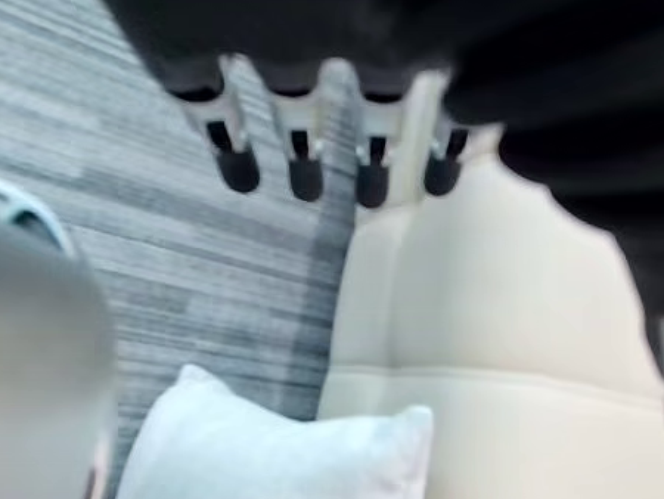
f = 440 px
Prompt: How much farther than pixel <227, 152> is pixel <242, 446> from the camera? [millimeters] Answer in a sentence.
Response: The depth gap between pixel <227, 152> and the farther pixel <242, 446> is 185 mm.

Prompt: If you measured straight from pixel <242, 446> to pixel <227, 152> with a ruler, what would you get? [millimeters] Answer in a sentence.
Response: A straight line from pixel <242, 446> to pixel <227, 152> would be 256 mm long.

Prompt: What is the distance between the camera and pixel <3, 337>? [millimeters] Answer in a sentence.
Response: Along the camera's viewing axis, pixel <3, 337> is 134 mm out.

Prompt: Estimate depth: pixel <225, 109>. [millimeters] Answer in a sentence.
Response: Seen from the camera, pixel <225, 109> lies at a depth of 117 mm.

